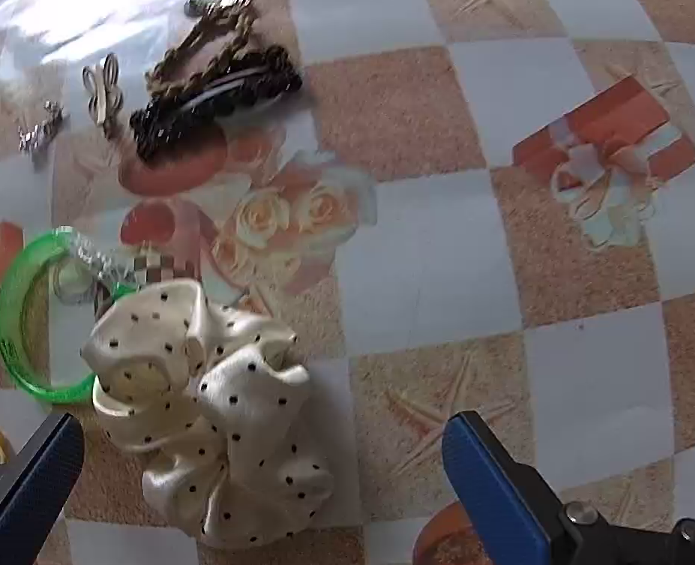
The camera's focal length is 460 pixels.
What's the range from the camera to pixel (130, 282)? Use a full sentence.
The camera sees pixel (130, 282) at a depth of 17.5 cm.
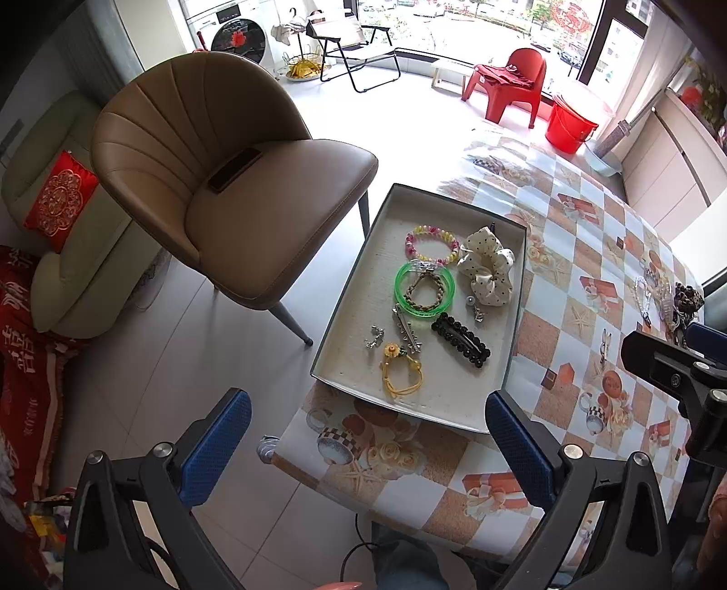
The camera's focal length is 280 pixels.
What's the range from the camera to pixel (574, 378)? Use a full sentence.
The camera sees pixel (574, 378) at a depth of 30.6 cm.
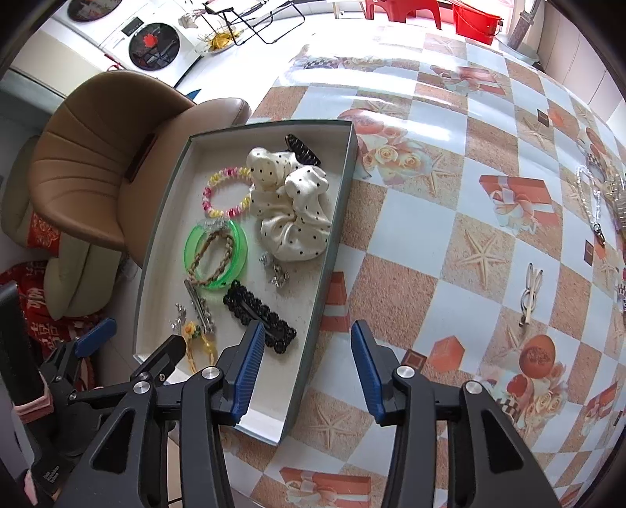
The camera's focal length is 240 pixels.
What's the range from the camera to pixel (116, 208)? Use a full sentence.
The camera sees pixel (116, 208) at a depth of 57.7 cm.
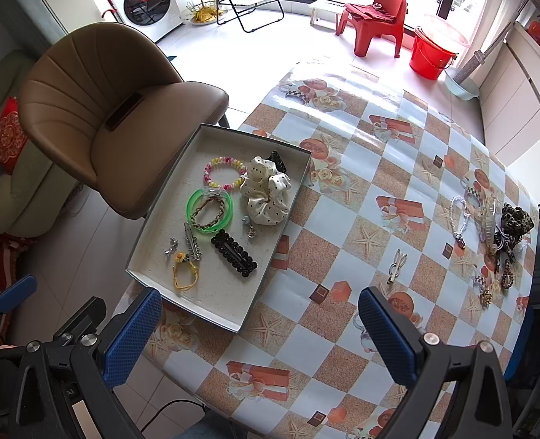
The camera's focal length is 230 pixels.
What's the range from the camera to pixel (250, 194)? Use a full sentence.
The camera sees pixel (250, 194) at a depth of 35.6 cm.
